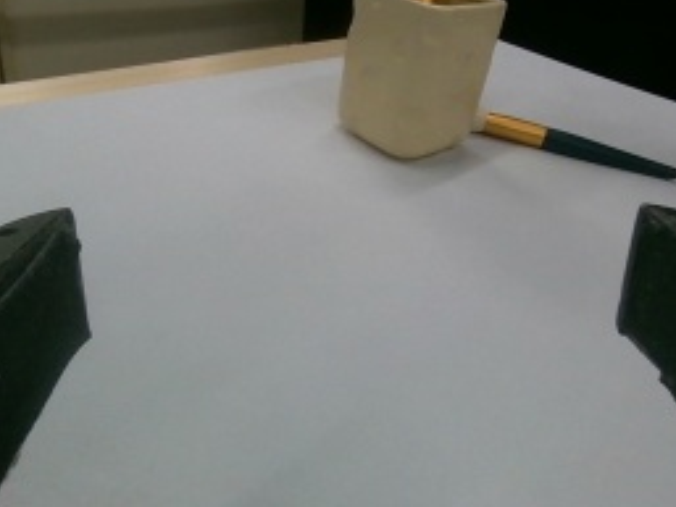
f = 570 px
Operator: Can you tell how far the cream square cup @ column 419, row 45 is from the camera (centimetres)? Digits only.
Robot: 35.5
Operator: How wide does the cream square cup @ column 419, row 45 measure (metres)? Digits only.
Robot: 0.097
